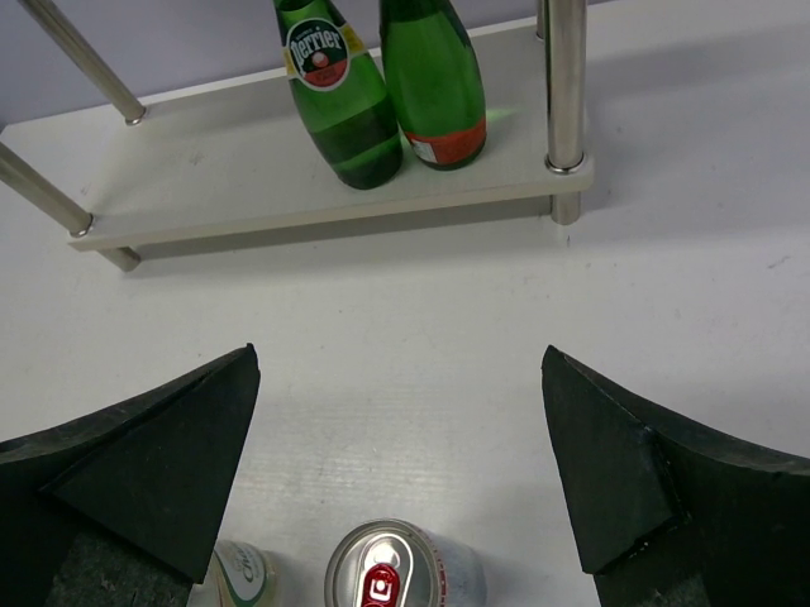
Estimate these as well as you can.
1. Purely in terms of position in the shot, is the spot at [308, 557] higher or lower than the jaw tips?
lower
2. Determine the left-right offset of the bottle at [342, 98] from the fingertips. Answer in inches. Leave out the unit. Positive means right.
-1.8
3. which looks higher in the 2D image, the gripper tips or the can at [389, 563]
the gripper tips
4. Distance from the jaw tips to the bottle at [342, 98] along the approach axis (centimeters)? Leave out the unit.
24.1
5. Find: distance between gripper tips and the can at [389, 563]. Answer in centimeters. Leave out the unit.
10.7
